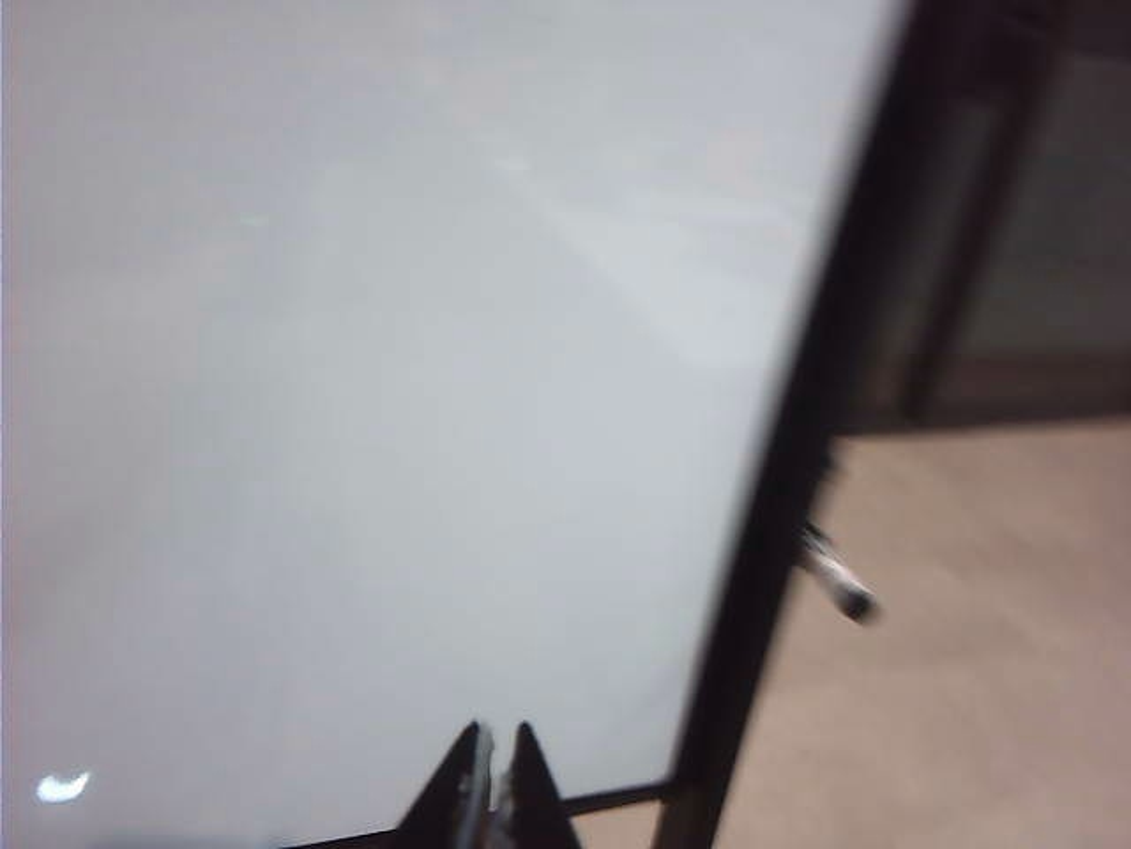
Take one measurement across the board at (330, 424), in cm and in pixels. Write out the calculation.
Physical size ≈ 30.9 cm
Edges: (13, 424), (767, 424)
Size in the image = 767 - 13 = 754 px
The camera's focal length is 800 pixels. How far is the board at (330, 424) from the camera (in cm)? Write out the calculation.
Depth = focal length * physical size / size in the image = 800 * 30.9 / 754 = 32.8 cm
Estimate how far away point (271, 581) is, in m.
0.35
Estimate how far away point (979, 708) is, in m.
1.56
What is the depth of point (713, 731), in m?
0.47
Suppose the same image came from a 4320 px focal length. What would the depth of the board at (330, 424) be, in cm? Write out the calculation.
Depth = focal length * physical size / size in the image = 4320 * 30.9 / 754 = 177.0 cm
